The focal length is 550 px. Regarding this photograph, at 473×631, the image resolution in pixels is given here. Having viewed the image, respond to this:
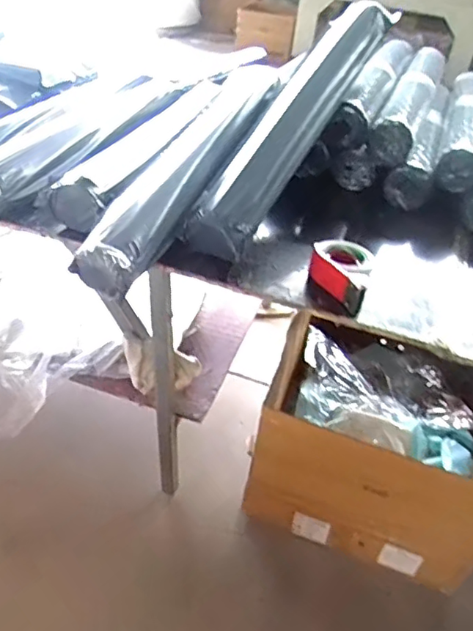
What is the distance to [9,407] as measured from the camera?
1.601 meters

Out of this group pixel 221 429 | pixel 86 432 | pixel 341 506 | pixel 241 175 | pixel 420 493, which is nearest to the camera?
pixel 241 175

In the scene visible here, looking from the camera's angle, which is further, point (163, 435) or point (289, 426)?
point (163, 435)

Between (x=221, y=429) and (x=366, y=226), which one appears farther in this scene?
(x=221, y=429)

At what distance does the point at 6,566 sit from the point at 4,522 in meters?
0.122

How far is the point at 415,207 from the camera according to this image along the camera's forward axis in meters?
1.403

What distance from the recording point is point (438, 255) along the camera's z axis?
1311 mm

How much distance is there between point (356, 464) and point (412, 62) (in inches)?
54.27

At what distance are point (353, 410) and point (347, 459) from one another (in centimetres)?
49.1

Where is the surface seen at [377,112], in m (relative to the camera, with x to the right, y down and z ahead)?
(0.363, -0.523, 1.451)

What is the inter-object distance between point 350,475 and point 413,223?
655 millimetres

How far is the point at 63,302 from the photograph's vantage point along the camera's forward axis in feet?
5.513

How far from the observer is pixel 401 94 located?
1542 mm

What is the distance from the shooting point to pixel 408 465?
1.260m

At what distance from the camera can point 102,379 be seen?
1575 millimetres

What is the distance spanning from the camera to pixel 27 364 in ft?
5.222

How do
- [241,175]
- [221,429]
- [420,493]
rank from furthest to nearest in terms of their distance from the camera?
[221,429] → [420,493] → [241,175]

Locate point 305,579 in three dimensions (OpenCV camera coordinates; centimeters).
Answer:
(20.2, 77.5, 158.6)

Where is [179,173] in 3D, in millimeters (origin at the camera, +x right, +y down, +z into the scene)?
(-116, -286, 1120)

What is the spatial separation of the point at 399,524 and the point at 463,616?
36.0cm

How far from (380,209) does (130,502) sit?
1.117 m

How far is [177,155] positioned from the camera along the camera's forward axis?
1201mm

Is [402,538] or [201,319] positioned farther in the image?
[201,319]
